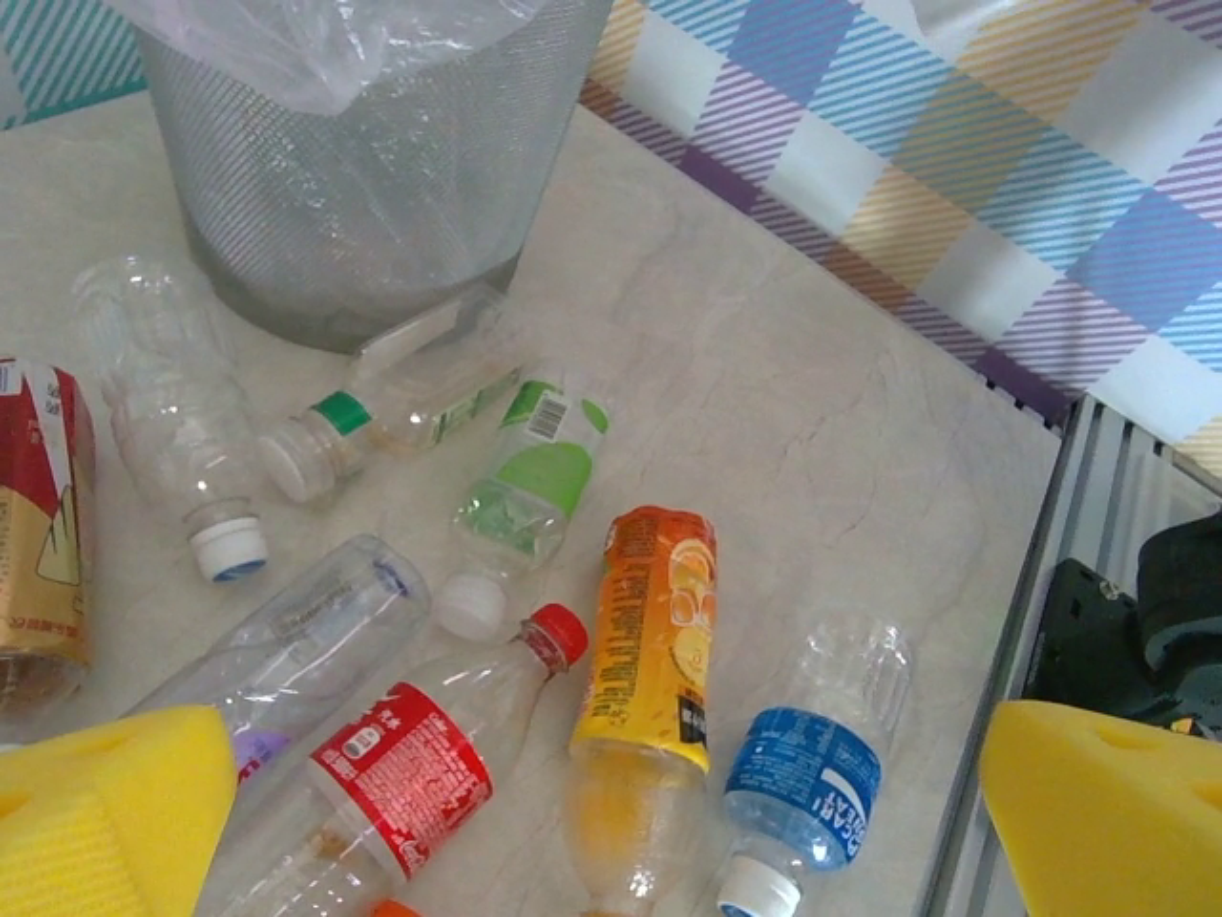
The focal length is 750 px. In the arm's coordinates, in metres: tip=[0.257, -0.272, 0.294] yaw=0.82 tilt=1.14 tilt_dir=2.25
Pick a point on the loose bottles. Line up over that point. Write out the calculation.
Loose bottles: pixel (653, 631)
Going straight down, the gripper lands: below the picture
Error right in the picture ≈ 0.088 m
Error up in the picture ≈ 0.121 m
Picture right, in the arm's axes = (cos(yaw), sin(yaw)) = (cos(0.82), sin(0.82)) = (0.682, 0.731)
Picture up, in the arm's axes = (-sin(yaw), cos(yaw)) = (-0.731, 0.682)
Move = error right × picture right + error up × picture up = 0.088 × (0.682, 0.731) + 0.121 × (-0.731, 0.682) = (-0.028, 0.147) m
Goal = tip + move = (0.257, -0.272) + (-0.028, 0.147) = (0.229, -0.125) m
Length of the move = √((-0.028)² + 0.147²) = 0.150 m
Lined up before moving (within 0.02 m)? 0.150 ≥ 0.02, so no
